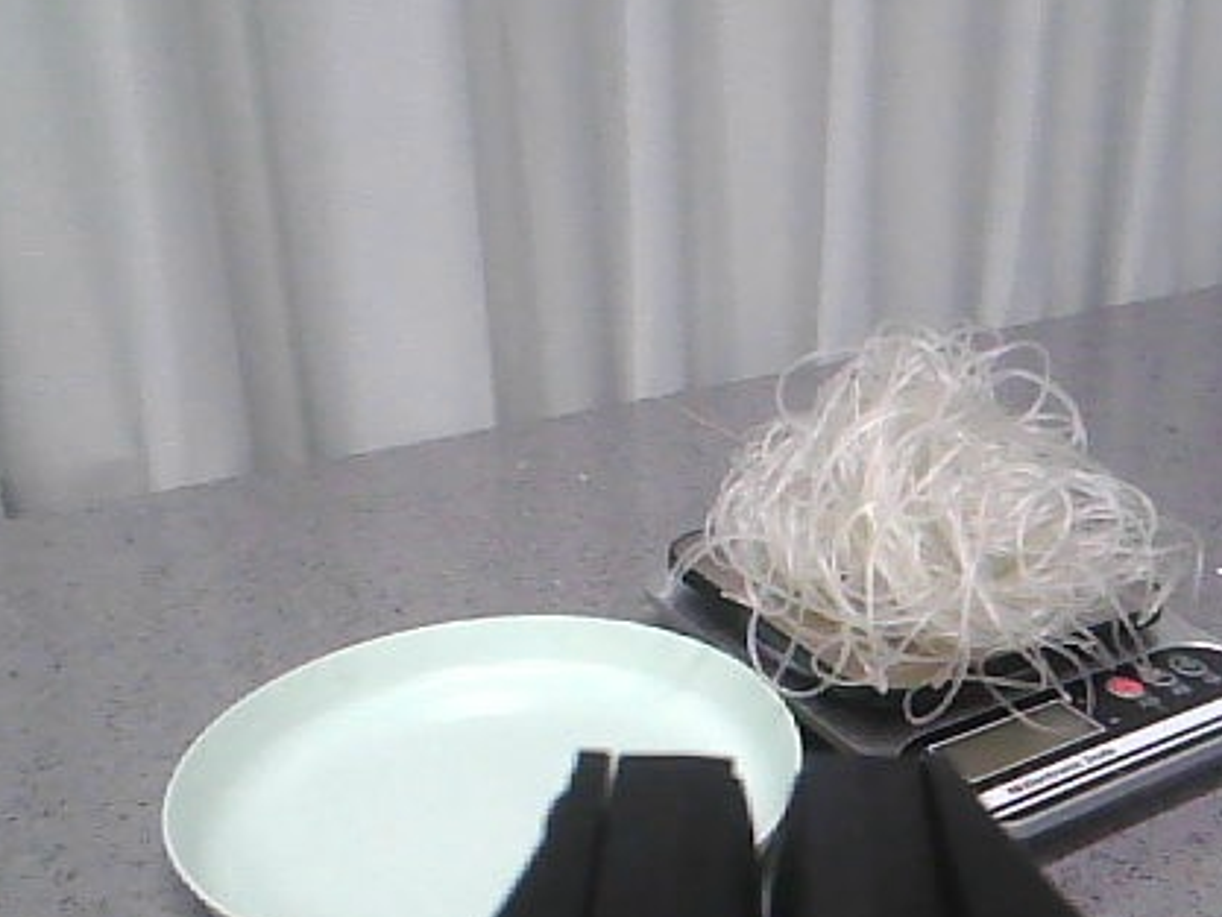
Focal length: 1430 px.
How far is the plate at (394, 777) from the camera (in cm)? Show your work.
Physical size ~ 17.9 cm
Edges: (204, 903), (738, 662)
Apparent size = sqrt((738 - 204)**2 + (903 - 662)**2) = 586 px
Distance from the camera = focal length * physical size / apparent size = 1430 * 17.9 / 586 = 43.7 cm
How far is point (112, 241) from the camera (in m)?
0.670
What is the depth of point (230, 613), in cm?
57.9
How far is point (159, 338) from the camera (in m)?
0.685
